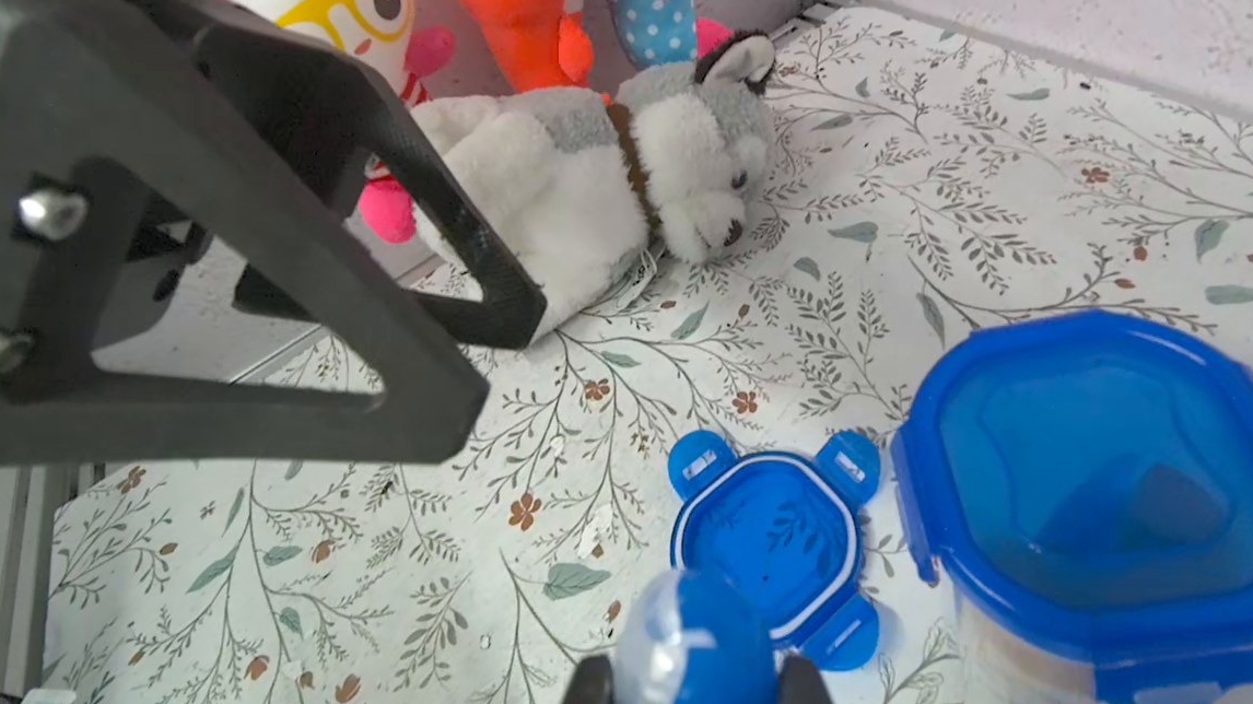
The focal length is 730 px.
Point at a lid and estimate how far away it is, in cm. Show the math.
Position in the image: (766, 525)
Edge pixels: (672, 550), (862, 551)
Apparent size = √((862 − 672)² + (551 − 550)²) = 190 px
Actual size ≈ 8.6 cm
Depth = focal length × actual size / apparent size = 730 × 8.6 / 190 = 33.0 cm
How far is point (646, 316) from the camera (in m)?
0.459
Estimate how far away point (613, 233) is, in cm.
44.7
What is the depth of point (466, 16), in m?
0.539
